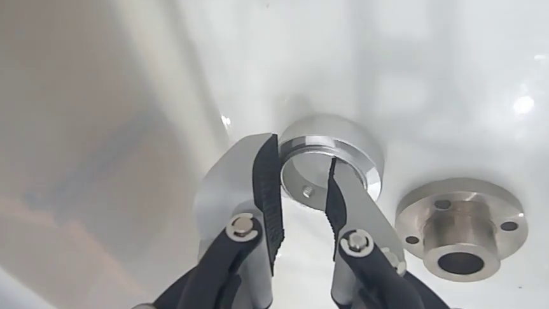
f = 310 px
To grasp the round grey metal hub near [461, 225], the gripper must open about 4.2 centimetres.
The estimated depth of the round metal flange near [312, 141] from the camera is 12.3 centimetres.
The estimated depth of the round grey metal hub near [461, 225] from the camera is 12.4 centimetres.
